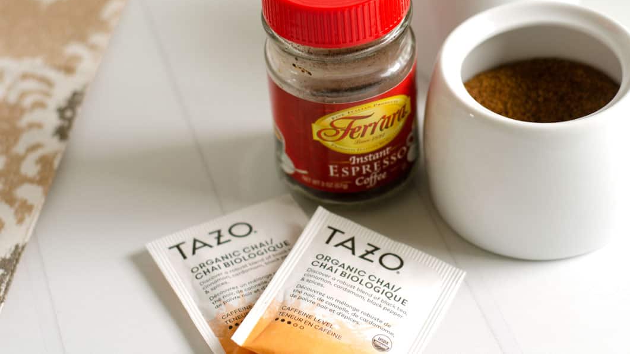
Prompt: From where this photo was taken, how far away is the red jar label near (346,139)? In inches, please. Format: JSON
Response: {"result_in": 20.7}

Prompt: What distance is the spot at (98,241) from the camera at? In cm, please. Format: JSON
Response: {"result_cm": 55.7}

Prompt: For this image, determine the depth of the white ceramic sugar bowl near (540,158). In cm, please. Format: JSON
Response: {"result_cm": 49.1}

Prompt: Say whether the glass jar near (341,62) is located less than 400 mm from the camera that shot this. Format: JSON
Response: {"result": false}

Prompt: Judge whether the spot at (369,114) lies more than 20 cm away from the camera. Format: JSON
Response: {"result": true}

